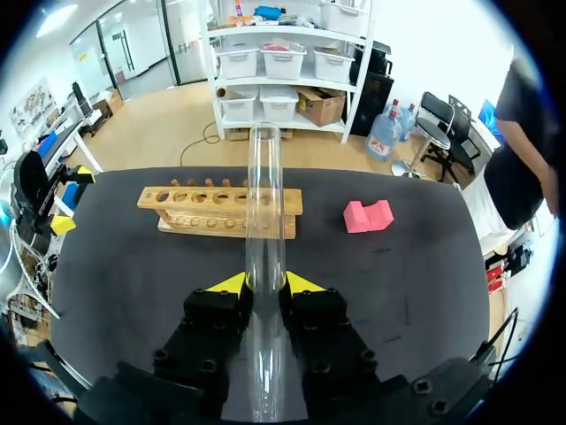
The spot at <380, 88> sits 119.6 cm from the camera.
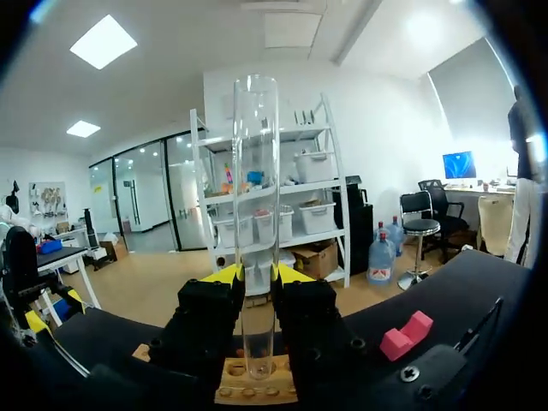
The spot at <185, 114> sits 292.6 cm from the camera.
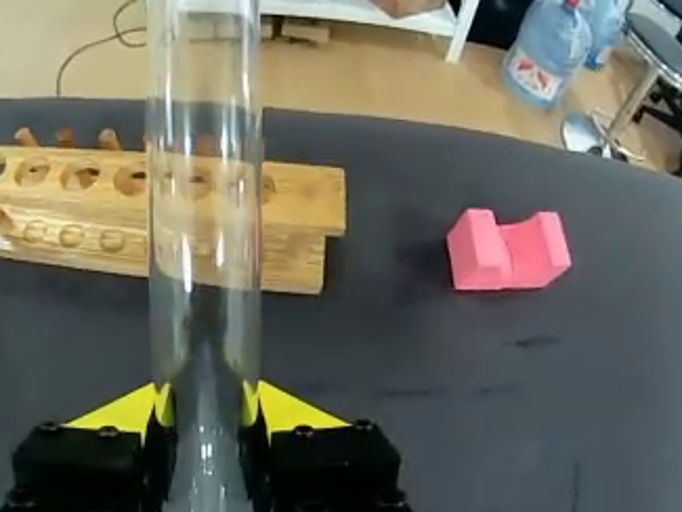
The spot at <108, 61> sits 136.3 cm from the camera.
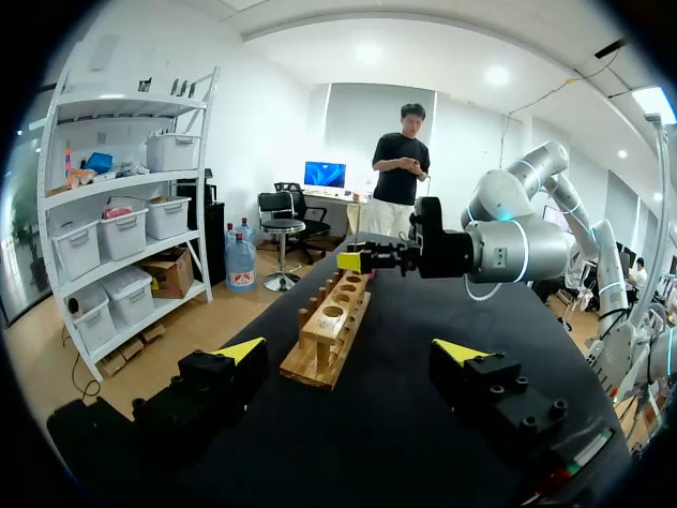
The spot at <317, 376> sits 23.3 cm from the camera.
